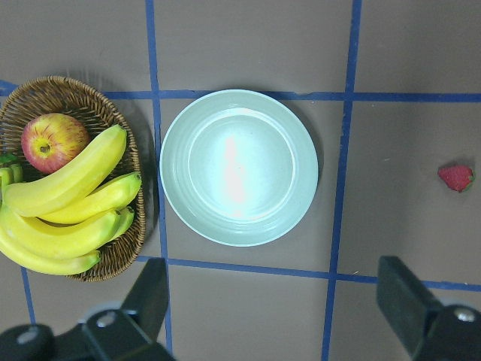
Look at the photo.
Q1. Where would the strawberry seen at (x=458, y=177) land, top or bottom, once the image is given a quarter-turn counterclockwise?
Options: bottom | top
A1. top

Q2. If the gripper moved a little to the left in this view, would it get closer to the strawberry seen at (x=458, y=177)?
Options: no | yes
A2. no

